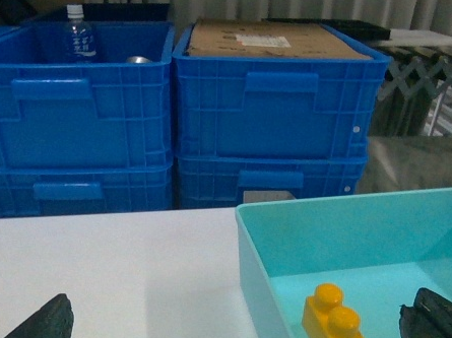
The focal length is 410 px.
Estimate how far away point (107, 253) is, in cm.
53.5
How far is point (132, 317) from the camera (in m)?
0.438
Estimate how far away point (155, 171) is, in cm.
63.6
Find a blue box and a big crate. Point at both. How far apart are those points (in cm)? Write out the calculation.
Blue box: at (212, 182), depth ≈ 69.1 cm
Big crate: at (34, 110), depth ≈ 57.6 cm
Difference in the image plane ≈ 26.9 cm
Depth difference = 69.1 − 57.6 = 11.5 cm
Total distance = √(difference in the image plane² + depth difference²) = √(26.9² + 11.5²) = 29.3 cm
